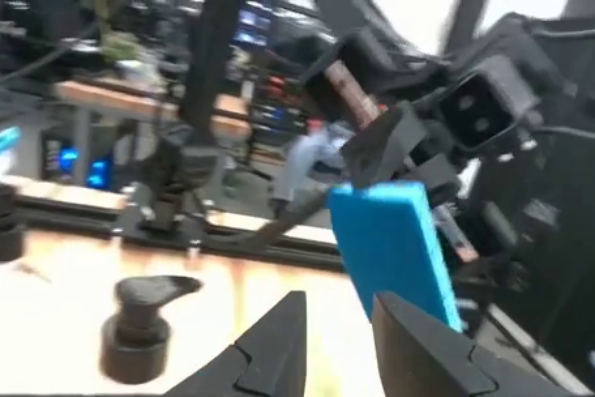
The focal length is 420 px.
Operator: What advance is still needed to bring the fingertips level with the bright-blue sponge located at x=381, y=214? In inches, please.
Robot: 4
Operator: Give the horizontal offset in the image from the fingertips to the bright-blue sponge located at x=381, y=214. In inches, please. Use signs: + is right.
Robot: 1
